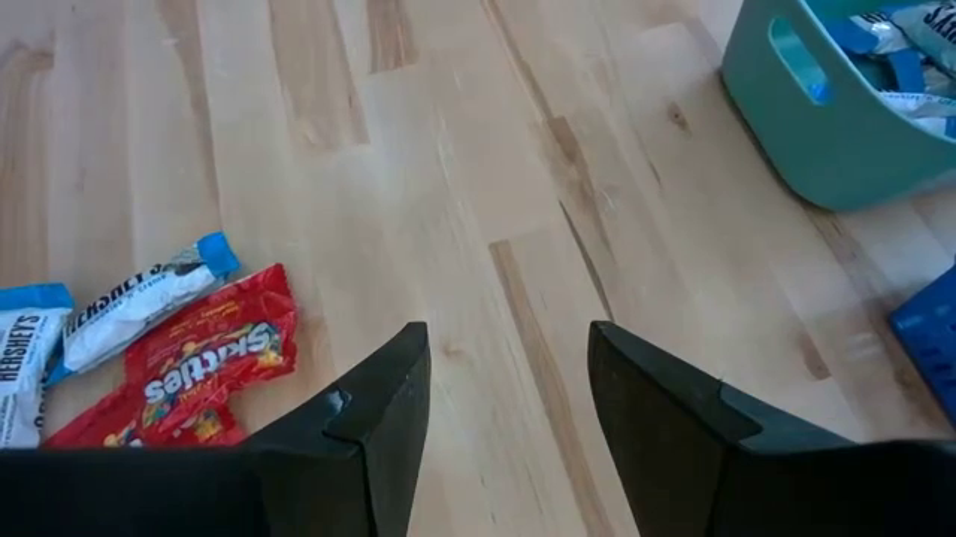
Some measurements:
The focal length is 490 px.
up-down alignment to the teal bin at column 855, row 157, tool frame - Up: 3 centimeters.
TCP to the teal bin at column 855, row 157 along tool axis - 11 centimeters.
